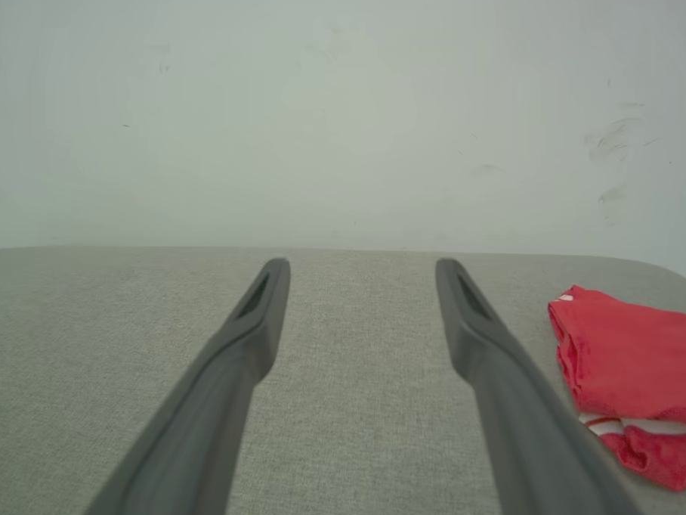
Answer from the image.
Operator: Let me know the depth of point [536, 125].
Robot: about 569 millimeters
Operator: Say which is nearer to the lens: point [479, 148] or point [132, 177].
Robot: point [479, 148]
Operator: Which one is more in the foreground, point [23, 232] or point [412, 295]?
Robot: point [412, 295]
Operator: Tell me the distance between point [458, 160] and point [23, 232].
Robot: about 969 millimeters
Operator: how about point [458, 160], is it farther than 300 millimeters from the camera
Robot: yes
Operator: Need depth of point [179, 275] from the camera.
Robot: about 461 millimeters
